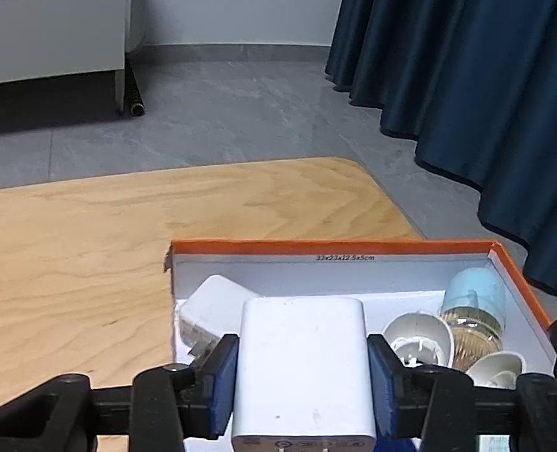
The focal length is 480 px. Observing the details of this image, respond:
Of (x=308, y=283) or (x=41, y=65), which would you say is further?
(x=41, y=65)

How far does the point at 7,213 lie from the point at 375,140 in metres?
1.20

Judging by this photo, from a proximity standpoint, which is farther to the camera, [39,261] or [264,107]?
[264,107]

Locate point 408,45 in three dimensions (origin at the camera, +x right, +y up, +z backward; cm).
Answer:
(36.9, 52.4, -128.2)

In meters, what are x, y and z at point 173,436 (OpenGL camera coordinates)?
(-0.018, -0.036, -0.076)

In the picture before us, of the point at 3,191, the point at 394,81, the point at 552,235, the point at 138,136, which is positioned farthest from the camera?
the point at 394,81

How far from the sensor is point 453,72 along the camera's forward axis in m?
1.15

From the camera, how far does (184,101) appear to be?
1419 mm

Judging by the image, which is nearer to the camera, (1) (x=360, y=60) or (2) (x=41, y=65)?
(2) (x=41, y=65)

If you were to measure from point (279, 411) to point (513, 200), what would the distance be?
1103 mm

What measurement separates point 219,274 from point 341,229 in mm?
139

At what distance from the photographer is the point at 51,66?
3.340ft

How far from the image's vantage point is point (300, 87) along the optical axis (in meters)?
1.63

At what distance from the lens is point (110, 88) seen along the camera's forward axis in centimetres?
142.4

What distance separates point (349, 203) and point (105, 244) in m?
0.21

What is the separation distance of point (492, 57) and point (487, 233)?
1.457ft

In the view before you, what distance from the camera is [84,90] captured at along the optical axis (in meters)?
1.39

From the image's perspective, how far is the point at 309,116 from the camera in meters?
1.47

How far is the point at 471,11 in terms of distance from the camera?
1.04 m

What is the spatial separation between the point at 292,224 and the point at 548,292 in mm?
855

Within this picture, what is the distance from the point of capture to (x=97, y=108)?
131.9 cm

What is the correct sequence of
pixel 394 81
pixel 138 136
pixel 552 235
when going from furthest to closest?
pixel 394 81 → pixel 138 136 → pixel 552 235

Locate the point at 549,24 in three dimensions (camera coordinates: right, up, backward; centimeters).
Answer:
(60.8, 46.7, -89.7)
